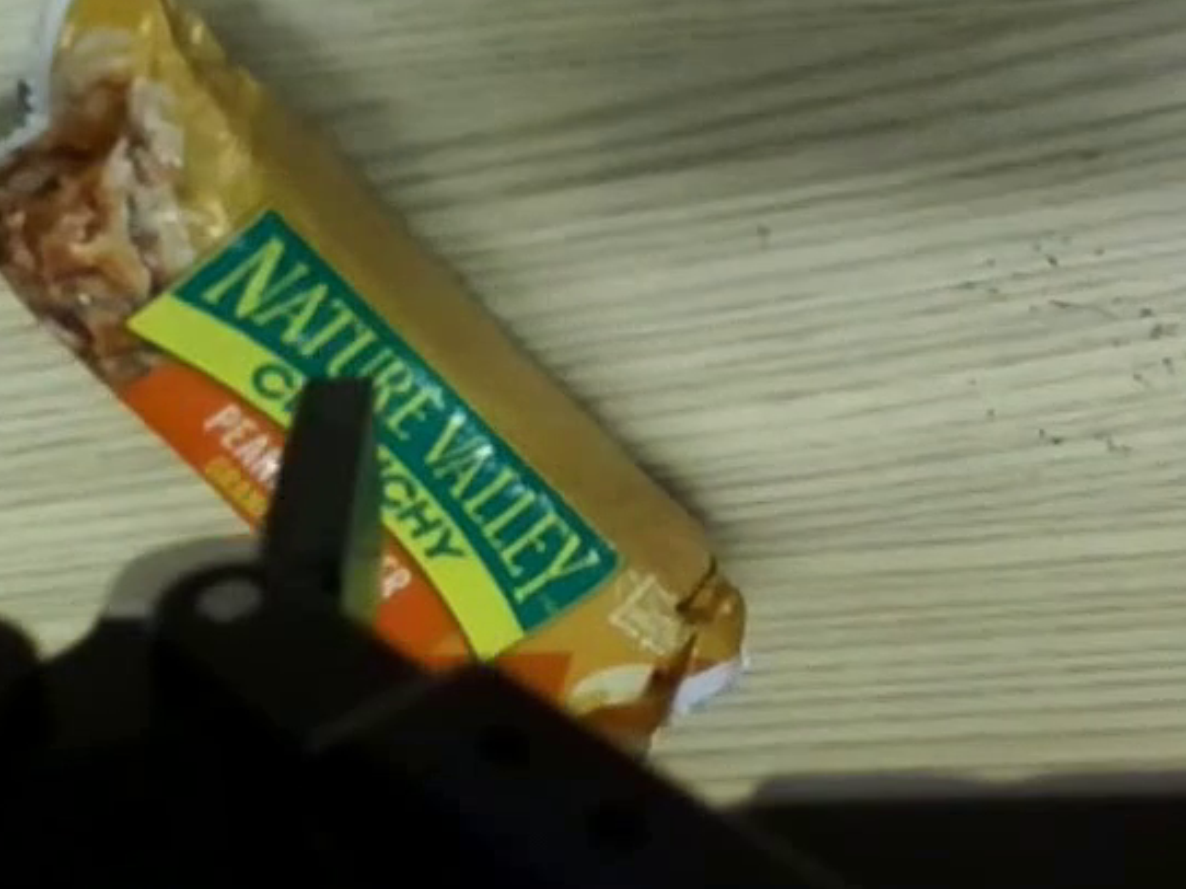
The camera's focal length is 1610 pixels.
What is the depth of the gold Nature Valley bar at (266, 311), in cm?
22.2
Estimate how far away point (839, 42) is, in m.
0.207
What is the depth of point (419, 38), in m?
0.210
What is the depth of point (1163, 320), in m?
0.220
